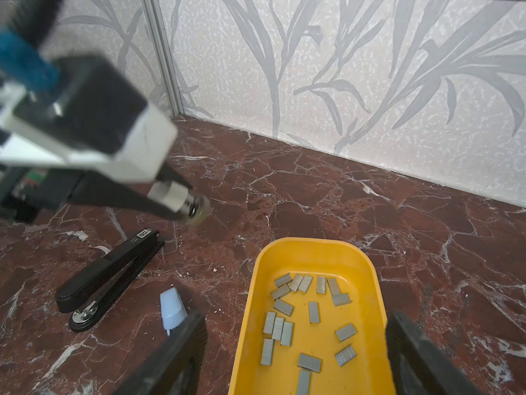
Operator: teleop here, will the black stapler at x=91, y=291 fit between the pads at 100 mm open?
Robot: yep
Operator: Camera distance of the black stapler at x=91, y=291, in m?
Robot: I'd estimate 0.320 m.
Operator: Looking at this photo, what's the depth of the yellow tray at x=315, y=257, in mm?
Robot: It's 385 mm away.
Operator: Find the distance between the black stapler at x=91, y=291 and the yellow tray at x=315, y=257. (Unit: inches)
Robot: Approximately 12.2 in.
